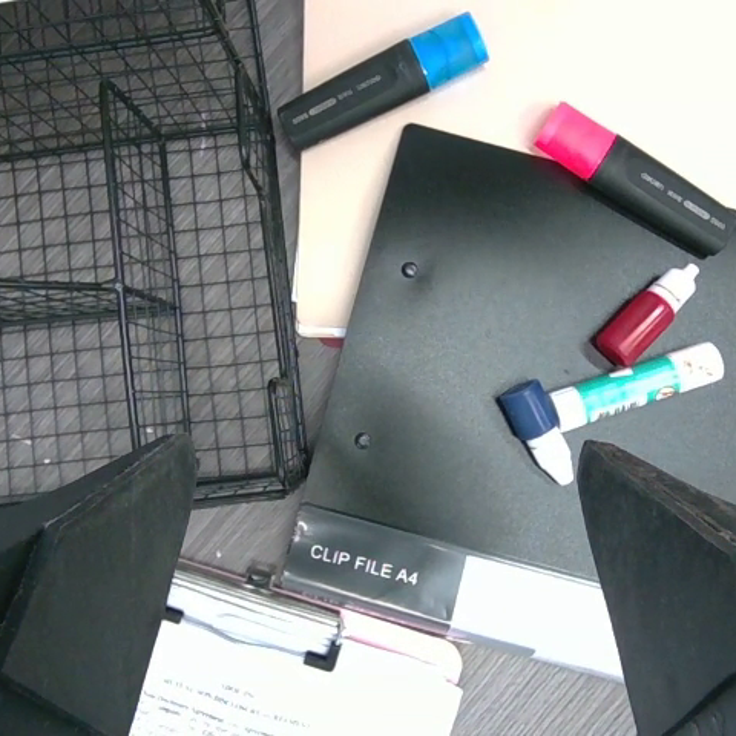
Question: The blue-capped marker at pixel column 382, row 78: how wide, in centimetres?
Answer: The blue-capped marker at pixel column 382, row 78: about 2.6 cm.

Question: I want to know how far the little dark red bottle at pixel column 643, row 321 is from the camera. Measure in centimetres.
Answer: 31.1 cm, roughly.

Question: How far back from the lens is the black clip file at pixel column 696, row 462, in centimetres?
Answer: Around 32.3 cm.

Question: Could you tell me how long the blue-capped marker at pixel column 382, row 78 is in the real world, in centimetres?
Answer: That's around 10.6 cm.

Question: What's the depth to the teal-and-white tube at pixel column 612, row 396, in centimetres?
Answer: Somewhere near 30.9 cm.

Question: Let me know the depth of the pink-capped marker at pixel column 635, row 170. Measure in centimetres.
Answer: Looks like 31.9 cm.

